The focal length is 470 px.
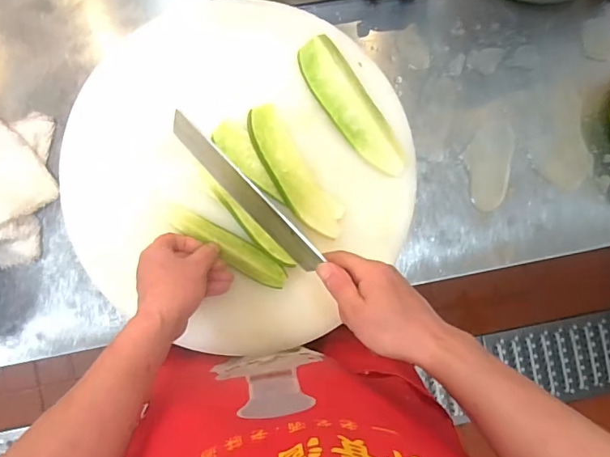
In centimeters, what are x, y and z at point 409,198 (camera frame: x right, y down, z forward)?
(12.3, -3.5, 57.1)

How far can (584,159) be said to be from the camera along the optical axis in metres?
0.667

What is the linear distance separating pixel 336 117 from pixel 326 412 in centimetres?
35.3

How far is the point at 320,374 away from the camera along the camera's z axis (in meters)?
0.410

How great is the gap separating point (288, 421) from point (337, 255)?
181 millimetres

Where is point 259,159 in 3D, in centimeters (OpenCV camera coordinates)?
(-5.5, -8.1, 56.1)

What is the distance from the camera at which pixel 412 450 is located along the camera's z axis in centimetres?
30.6

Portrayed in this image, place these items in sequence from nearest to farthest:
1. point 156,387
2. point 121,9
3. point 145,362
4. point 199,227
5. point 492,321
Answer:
1. point 145,362
2. point 156,387
3. point 199,227
4. point 121,9
5. point 492,321

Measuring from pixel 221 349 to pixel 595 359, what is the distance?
139.1cm

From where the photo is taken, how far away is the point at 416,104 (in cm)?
64.1

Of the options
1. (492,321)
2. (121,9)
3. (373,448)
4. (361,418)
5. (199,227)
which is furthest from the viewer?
(492,321)

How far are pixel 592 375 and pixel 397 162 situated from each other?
1319 mm

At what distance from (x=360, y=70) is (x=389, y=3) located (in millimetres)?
134

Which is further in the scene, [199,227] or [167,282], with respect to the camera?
[199,227]

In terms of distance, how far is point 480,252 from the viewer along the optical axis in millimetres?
645

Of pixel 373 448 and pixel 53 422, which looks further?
pixel 53 422

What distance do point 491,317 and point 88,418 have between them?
4.246 feet

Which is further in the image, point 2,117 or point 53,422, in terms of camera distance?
point 2,117

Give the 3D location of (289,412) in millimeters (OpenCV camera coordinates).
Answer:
(-12, 135, 339)

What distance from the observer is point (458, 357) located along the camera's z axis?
0.387 meters

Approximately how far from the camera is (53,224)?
580mm

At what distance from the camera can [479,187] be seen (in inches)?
25.40

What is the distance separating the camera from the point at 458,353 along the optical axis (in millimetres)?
389
